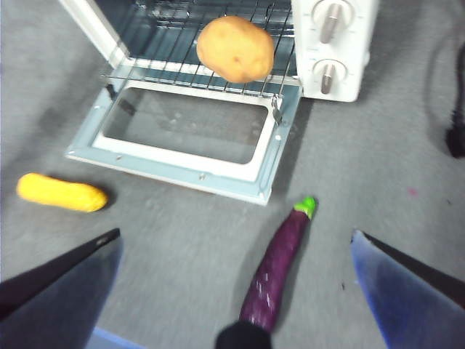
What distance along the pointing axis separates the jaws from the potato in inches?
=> About 9.3 inches.
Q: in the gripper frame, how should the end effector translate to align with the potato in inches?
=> Left: 0.0 inches, then up: 2.7 inches.
